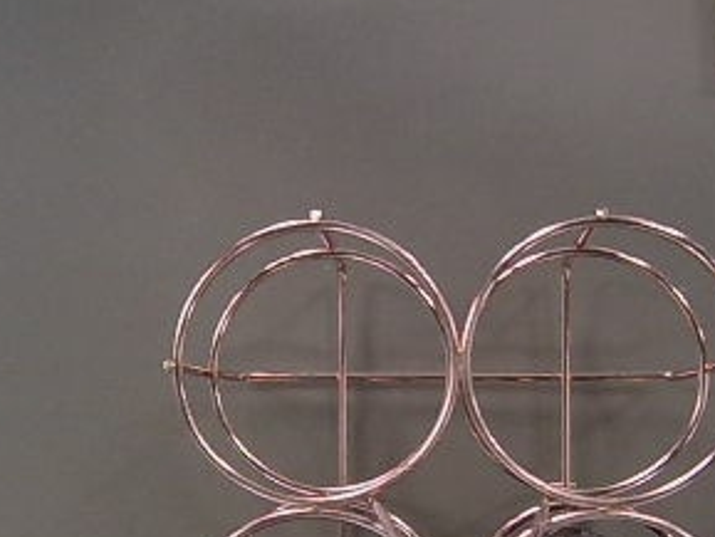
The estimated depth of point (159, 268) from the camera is 47.5cm.
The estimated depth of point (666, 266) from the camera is 46.7cm.
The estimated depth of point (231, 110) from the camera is 48.5cm.
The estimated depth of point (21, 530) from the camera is 45.7cm.
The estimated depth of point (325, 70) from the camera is 48.7cm.
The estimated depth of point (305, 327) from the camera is 46.8cm.
